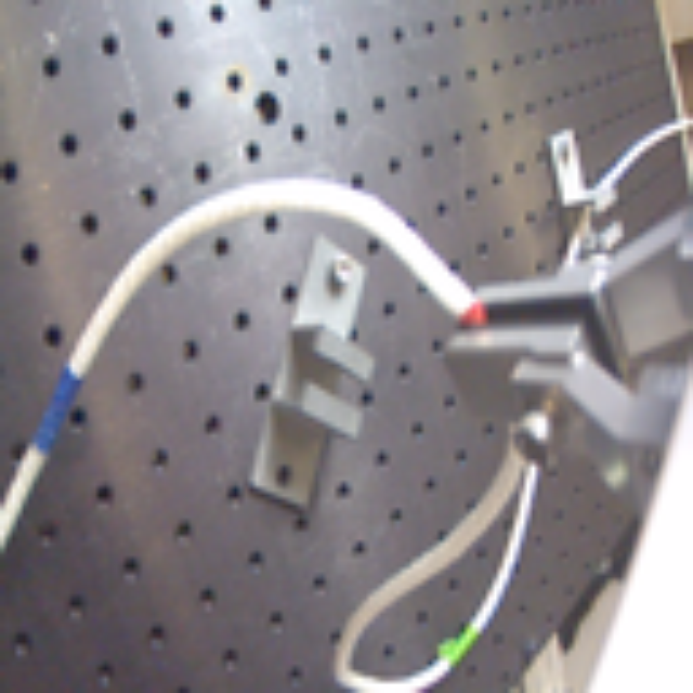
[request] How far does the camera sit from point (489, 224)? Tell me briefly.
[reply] 31.8 cm or so.
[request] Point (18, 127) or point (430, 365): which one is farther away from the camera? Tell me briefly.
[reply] Farther: point (430, 365)
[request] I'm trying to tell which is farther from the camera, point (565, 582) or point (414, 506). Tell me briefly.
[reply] Point (565, 582) is the more distant one.
